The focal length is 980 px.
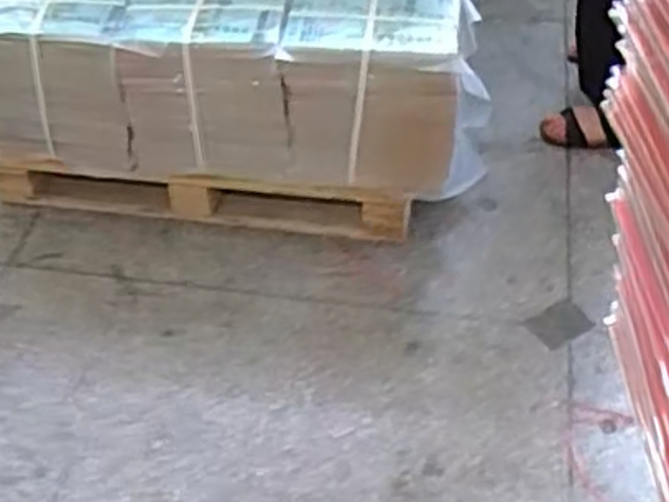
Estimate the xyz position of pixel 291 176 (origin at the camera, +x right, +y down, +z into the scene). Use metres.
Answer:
(-0.078, -0.134, 1.732)

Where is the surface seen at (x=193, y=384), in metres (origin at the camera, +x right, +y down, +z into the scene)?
(-0.233, 0.215, 1.601)

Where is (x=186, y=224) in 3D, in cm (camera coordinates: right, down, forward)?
(-28.4, -5.2, 184.4)

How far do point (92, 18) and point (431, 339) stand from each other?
78.2 cm

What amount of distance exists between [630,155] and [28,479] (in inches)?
48.73

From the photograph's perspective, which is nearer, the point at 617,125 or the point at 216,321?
the point at 617,125

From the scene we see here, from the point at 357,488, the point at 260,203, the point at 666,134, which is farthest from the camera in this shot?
the point at 260,203

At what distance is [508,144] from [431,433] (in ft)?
2.167

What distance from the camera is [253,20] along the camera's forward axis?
5.148 ft

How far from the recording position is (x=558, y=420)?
156.0 cm

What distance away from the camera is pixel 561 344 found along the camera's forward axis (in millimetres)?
1628

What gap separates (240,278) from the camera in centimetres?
173.8

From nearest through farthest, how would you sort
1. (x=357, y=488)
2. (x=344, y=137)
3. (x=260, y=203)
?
(x=357, y=488)
(x=344, y=137)
(x=260, y=203)

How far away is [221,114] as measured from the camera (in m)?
1.653

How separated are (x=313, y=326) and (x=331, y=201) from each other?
0.799 feet

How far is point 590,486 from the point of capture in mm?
1485

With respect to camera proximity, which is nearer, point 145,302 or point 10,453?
point 10,453

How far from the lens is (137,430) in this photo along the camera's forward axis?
1551mm

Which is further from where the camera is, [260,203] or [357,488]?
[260,203]

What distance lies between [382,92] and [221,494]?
2.210 ft

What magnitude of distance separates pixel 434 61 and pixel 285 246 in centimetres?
47.1

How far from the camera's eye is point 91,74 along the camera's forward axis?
161.3cm

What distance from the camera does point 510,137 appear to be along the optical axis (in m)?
1.943
